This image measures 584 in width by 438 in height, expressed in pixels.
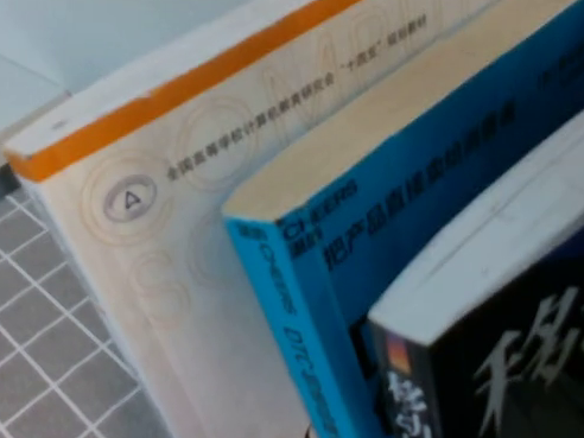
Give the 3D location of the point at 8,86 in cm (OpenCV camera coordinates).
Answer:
(-28.1, -13.2, 71.6)

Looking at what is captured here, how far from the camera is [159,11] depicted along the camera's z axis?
505 mm

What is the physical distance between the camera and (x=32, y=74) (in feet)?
2.380

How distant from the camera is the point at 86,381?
439 millimetres

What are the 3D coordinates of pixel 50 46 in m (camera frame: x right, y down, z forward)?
(-0.223, -0.159, 0.668)

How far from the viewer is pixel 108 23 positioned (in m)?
0.566

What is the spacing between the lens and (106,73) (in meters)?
0.623

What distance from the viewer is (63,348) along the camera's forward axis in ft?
1.515

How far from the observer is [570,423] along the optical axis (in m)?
0.097

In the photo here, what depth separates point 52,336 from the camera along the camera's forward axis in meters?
0.471

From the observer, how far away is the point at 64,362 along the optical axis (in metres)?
0.453

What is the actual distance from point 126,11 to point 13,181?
177 millimetres

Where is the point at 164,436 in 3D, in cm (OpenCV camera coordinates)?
(-7.2, 12.3, 40.3)

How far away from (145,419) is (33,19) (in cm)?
41.0
